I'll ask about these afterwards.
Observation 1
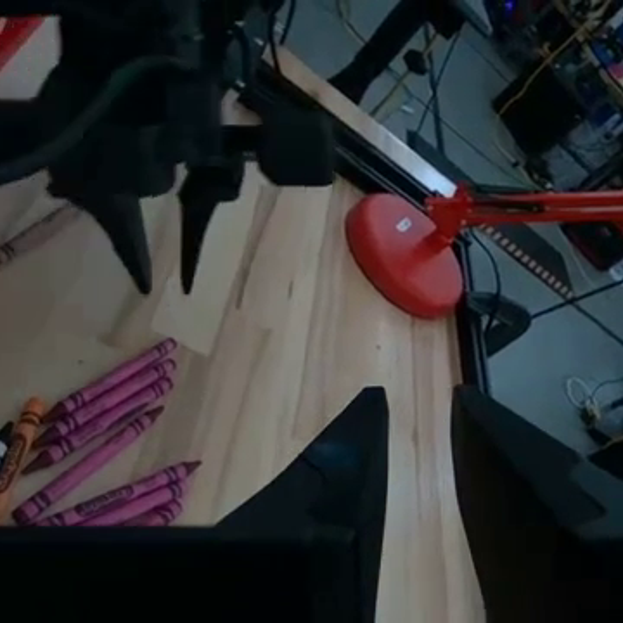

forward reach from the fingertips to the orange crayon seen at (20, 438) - 12.5 cm.
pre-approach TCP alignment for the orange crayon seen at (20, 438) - Left by 17.1 cm, then down by 8.9 cm.
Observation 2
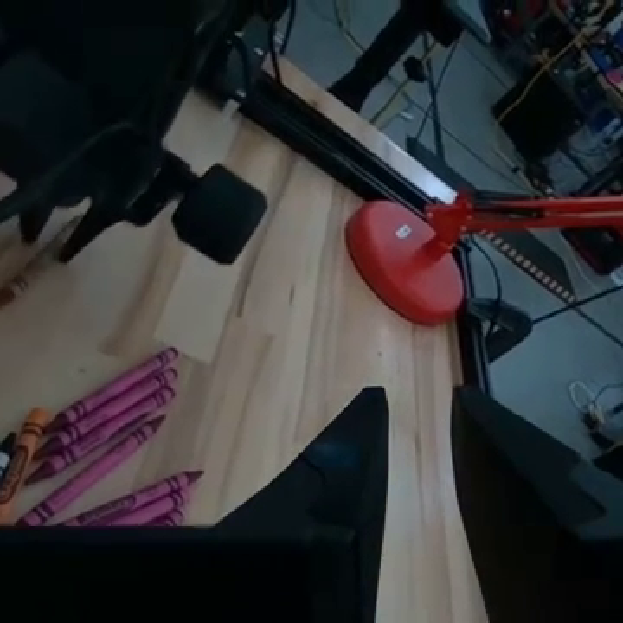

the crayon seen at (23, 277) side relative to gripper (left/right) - Left.
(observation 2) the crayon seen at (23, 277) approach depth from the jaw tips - 20.3 cm.
